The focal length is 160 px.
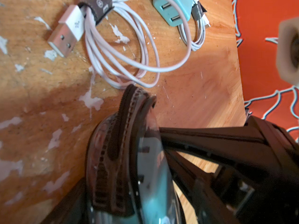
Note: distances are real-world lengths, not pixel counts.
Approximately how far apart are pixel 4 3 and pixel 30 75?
32 mm

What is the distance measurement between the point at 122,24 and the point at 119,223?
0.120 meters

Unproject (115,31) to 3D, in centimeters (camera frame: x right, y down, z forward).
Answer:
(-2.6, -5.7, 11.3)

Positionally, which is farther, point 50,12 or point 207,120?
point 207,120

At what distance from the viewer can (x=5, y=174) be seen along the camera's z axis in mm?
67

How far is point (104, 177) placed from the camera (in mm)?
74

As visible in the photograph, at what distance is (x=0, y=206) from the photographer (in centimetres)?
6.7

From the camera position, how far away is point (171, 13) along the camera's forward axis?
0.512 ft

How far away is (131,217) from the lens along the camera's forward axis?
0.067m

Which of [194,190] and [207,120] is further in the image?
[207,120]

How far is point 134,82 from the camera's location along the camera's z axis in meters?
0.125

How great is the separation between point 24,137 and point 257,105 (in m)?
0.640

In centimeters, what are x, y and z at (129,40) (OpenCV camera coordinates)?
(-1.7, -5.6, 12.5)

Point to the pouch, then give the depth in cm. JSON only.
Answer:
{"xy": [123, 155], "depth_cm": 7.2}

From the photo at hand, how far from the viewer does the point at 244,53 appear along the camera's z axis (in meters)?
0.523

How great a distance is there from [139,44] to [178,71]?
0.225 ft

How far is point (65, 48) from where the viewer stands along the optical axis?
0.084 m

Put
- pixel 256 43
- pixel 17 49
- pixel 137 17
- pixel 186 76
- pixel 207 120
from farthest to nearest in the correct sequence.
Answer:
pixel 256 43 > pixel 207 120 > pixel 186 76 > pixel 137 17 > pixel 17 49
